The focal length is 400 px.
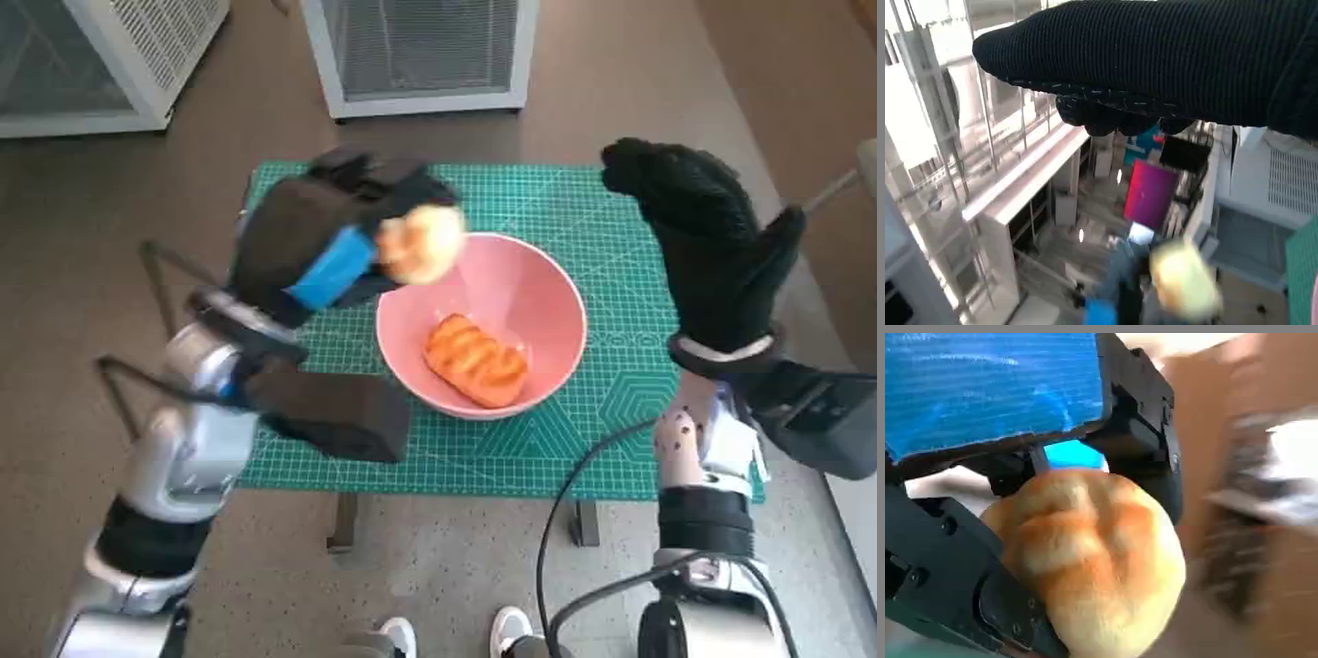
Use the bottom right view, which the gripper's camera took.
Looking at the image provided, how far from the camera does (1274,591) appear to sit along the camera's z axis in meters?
2.33

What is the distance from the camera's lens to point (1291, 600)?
2.18 meters

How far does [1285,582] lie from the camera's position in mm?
2258

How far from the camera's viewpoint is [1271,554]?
95.60 inches

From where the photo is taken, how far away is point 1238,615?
2579 mm

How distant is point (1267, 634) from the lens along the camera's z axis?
2285mm

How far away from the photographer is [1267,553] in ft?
8.11

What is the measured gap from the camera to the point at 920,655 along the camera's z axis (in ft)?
1.45
